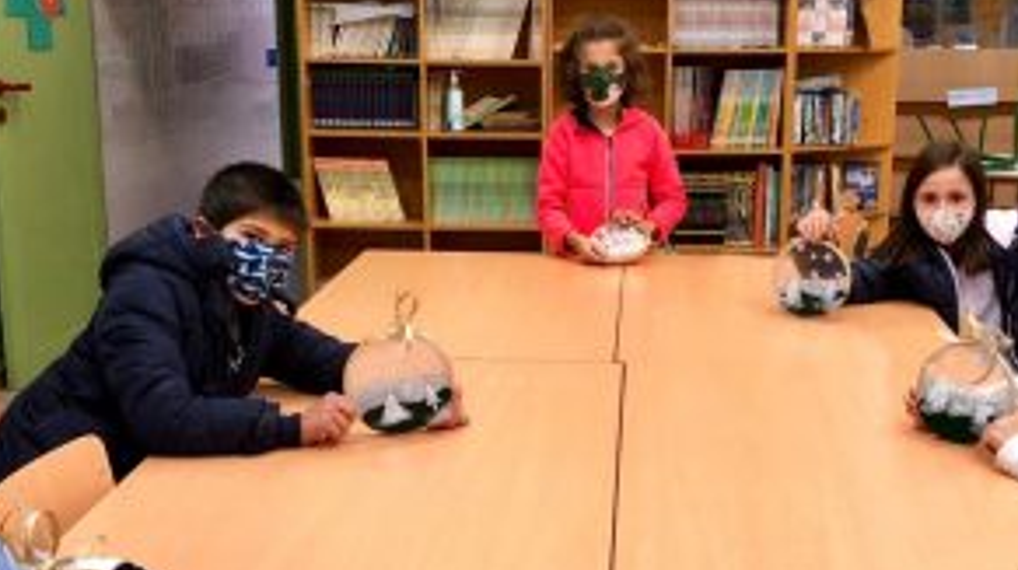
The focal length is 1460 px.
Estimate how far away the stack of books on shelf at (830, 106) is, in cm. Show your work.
Edges: (826, 75), (826, 145)
Physical span ≈ 28.0 cm
Apparent span = 145 - 75 = 70 px
Depth = focal length × physical span / apparent span = 1460 × 28.0 / 70 = 584.0 cm
